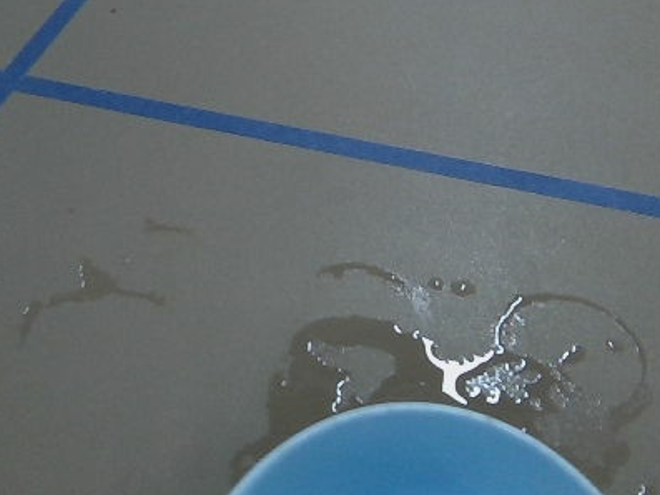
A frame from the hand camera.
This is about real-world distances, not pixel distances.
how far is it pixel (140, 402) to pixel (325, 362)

About 5.6 cm.

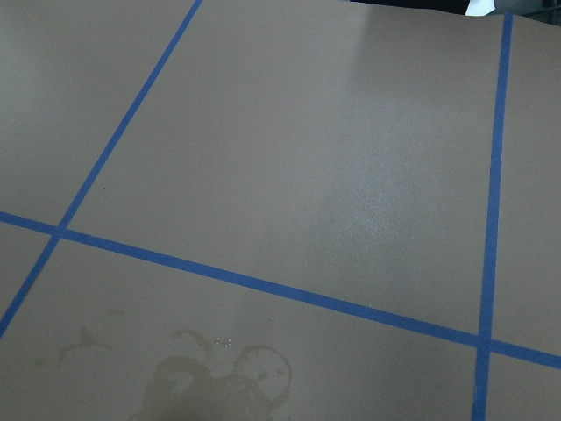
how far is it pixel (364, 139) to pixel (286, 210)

About 11.6 cm.

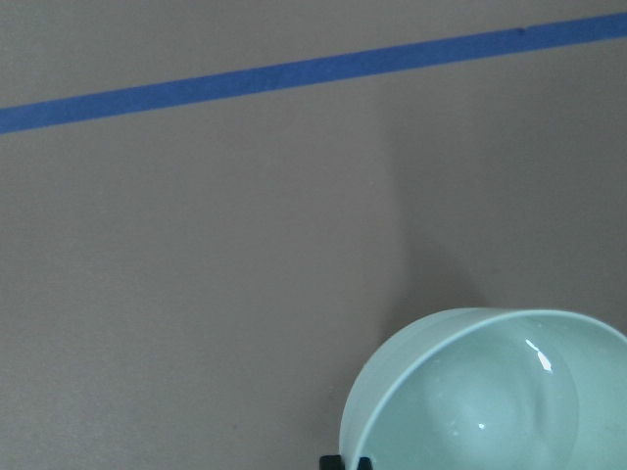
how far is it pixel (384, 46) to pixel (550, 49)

About 6.9 cm.

